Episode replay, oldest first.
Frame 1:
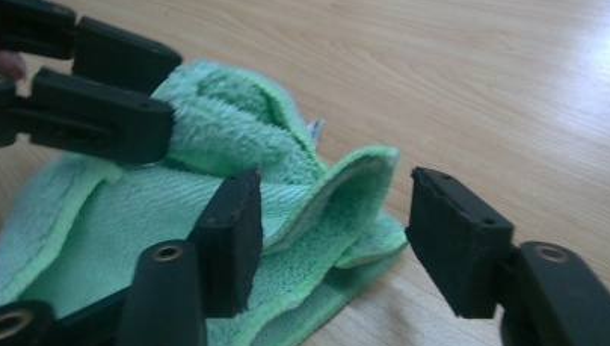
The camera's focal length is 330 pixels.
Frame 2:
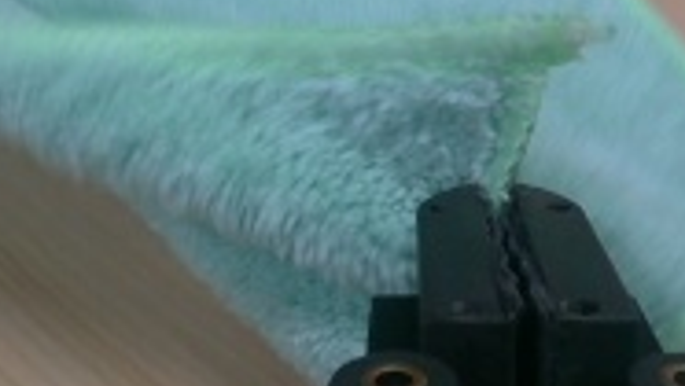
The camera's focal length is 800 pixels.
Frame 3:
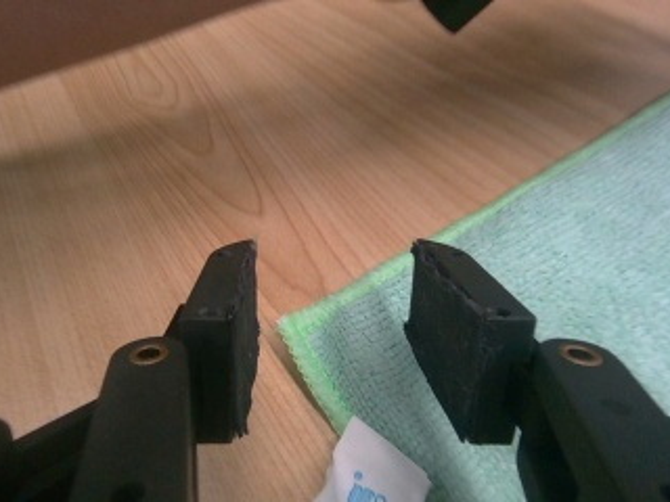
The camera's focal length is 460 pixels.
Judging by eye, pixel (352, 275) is 13.7 cm from the camera.
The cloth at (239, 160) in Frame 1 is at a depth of 12.2 cm.
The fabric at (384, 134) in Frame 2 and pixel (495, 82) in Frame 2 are 1.9 cm apart.
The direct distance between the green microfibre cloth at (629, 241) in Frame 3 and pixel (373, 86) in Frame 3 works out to 10.8 cm.
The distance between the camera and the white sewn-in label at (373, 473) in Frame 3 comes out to 8.6 cm.
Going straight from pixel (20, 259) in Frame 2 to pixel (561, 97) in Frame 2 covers 12.4 cm.
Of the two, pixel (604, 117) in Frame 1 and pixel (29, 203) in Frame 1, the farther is pixel (604, 117) in Frame 1.
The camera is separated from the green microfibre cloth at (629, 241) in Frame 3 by 13.8 cm.
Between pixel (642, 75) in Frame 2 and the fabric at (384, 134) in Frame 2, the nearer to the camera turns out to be the fabric at (384, 134) in Frame 2.
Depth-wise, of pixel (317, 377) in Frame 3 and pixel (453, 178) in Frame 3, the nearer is pixel (317, 377) in Frame 3.
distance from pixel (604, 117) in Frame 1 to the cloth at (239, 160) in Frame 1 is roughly 20.2 cm
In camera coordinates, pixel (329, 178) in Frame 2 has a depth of 13.0 cm.
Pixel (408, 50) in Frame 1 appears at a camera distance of 24.0 cm.
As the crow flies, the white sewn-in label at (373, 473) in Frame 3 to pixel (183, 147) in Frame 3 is 14.0 cm.
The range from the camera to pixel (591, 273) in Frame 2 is 8.1 cm.
